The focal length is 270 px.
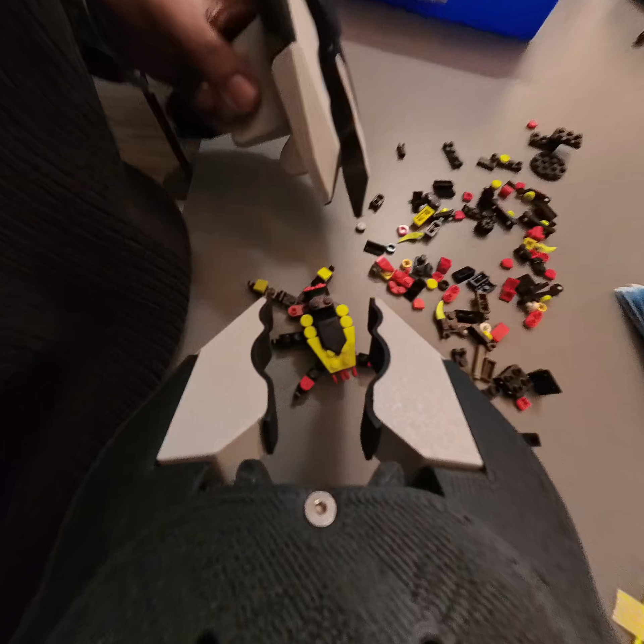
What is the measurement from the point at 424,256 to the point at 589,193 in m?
0.19

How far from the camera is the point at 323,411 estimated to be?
0.17 metres

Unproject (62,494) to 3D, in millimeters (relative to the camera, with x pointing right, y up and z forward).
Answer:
(-132, -88, 138)

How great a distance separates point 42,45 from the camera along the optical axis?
0.355 feet

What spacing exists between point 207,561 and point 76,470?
0.15 meters

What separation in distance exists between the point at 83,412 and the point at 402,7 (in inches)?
20.42

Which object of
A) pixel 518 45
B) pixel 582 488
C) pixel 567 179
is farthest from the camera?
pixel 518 45

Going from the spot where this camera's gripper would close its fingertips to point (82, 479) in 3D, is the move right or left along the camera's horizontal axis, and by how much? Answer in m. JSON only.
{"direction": "left", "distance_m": 0.128}

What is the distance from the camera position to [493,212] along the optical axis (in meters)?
0.23

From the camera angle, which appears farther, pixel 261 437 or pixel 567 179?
pixel 567 179

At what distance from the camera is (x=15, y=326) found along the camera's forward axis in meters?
0.11

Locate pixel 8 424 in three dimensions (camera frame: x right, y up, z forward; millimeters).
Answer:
(-137, -45, 118)

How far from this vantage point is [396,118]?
269 millimetres

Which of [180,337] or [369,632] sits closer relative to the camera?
[369,632]

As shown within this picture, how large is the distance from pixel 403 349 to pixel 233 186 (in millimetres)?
211

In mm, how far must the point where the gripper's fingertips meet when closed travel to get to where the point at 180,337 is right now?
101

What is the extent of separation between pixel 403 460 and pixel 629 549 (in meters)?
0.21

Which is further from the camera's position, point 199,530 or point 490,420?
point 490,420

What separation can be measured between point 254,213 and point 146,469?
20.3 centimetres

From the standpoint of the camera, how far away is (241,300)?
196 millimetres

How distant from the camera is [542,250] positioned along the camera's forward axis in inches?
8.72

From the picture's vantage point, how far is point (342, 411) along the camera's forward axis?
17.4cm

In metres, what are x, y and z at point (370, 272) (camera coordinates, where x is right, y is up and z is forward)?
(0.037, 0.039, 0.210)

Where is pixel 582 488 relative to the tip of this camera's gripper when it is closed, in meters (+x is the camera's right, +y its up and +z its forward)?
(0.161, -0.117, 0.014)

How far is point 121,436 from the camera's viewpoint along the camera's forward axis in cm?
6.6

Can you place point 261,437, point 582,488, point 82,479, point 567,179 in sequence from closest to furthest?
1. point 261,437
2. point 82,479
3. point 582,488
4. point 567,179

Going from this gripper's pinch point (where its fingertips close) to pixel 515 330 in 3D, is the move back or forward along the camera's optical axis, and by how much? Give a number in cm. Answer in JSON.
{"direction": "forward", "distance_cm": 4.7}
